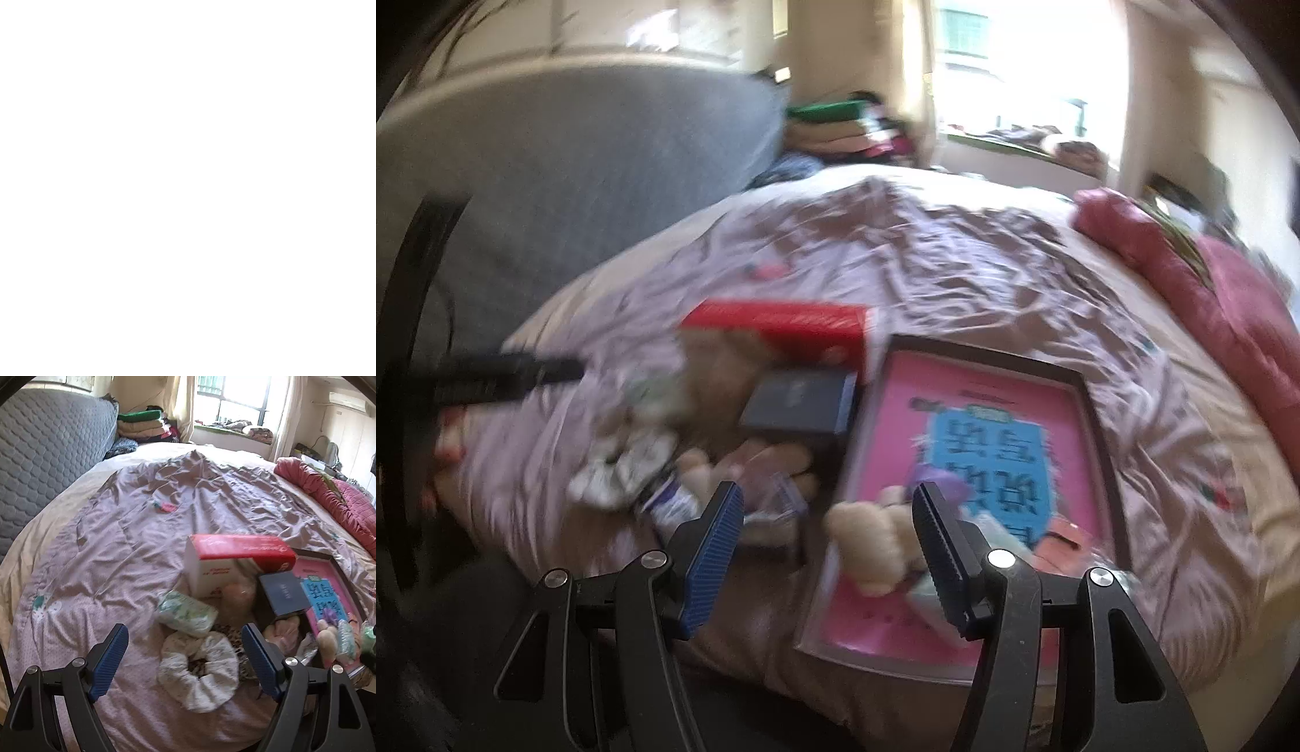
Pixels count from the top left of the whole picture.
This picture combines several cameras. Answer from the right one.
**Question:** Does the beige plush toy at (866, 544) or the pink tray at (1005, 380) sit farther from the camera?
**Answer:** pink tray

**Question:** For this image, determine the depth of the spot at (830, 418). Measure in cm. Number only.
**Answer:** 24.9

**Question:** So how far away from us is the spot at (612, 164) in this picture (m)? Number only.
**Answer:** 0.606

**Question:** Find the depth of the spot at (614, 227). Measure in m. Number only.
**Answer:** 0.664

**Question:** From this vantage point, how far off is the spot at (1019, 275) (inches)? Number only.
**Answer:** 21.7

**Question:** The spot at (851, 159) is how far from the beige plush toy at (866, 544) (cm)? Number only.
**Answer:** 192.4

